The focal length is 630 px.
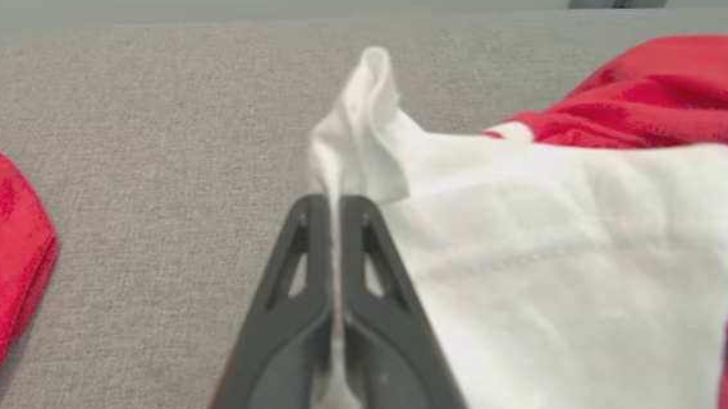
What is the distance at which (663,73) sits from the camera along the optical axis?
15.2cm

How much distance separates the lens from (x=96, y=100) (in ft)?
1.131

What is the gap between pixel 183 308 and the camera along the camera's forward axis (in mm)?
247

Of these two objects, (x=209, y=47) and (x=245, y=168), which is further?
(x=209, y=47)

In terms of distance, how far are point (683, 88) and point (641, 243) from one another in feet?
0.190

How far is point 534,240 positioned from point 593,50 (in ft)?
0.977

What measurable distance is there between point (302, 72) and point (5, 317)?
20.4 cm

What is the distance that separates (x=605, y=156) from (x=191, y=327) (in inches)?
6.91

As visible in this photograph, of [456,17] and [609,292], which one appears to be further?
[456,17]

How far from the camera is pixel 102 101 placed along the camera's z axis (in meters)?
0.345

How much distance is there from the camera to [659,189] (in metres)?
0.113

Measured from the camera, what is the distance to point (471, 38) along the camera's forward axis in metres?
0.388

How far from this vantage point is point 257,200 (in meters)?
0.284

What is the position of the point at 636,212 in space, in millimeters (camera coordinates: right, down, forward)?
(49, 1, 114)

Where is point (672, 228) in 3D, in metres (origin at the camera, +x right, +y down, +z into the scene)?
(0.055, 0.004, 0.112)

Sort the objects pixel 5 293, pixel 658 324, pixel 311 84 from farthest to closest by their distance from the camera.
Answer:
pixel 311 84 > pixel 5 293 > pixel 658 324

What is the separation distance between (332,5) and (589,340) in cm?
62.1

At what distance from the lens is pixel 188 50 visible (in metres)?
0.388

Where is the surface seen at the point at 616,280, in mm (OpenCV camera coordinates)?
(45, 14, 114)

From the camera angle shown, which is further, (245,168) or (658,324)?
(245,168)

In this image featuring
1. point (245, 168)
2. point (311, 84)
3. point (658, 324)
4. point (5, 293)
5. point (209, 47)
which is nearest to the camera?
point (658, 324)

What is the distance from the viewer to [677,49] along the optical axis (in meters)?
0.165

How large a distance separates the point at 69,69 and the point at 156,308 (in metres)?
0.202
